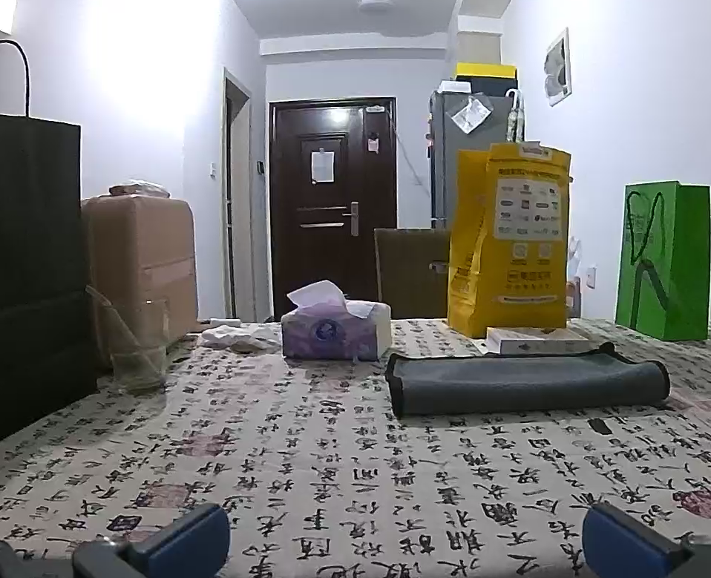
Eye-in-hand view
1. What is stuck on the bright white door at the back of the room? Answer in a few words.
The door is dark brown; paper is stuck on it.
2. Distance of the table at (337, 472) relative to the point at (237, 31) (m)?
4.36
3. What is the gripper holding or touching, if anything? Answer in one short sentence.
The gripper is not holding or touching anything.
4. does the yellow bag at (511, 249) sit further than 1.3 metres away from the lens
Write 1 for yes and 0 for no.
0
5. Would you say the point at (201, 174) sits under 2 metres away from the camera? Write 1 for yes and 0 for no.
0
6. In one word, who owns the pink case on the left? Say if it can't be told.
Unknown
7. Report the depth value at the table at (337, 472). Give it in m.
0.39
